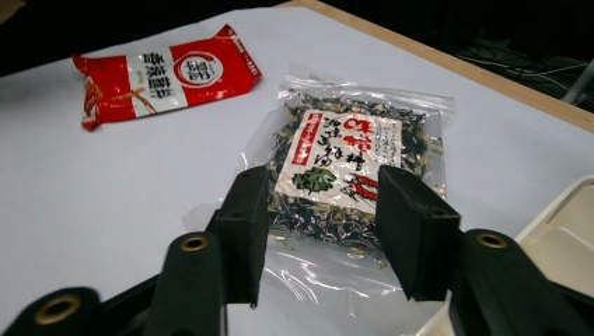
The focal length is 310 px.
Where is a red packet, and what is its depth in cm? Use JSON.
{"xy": [168, 74], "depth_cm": 39.7}
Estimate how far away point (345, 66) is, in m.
0.410
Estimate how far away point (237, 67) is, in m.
0.411
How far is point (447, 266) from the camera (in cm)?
7.3
